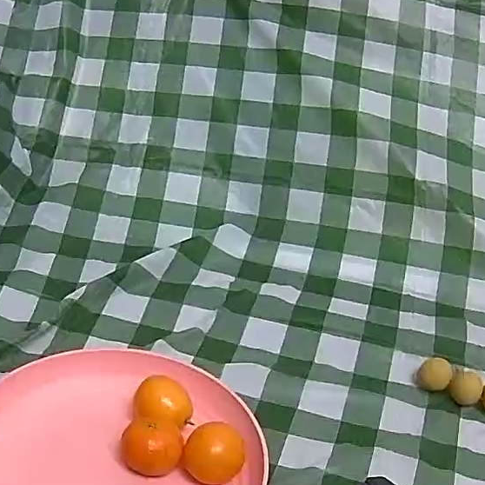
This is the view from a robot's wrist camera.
- What's the minimum gripper opening that fits around the small fruit at pixel (215, 454), in cm?
- roughly 3.8 cm
- Camera distance of the tan round fruit at pixel (433, 375), in cm?
- The camera is 46.5 cm from the tan round fruit at pixel (433, 375).
- Which one is closer up, the green checked cloth or the pink plate?
- The closer one is the pink plate.
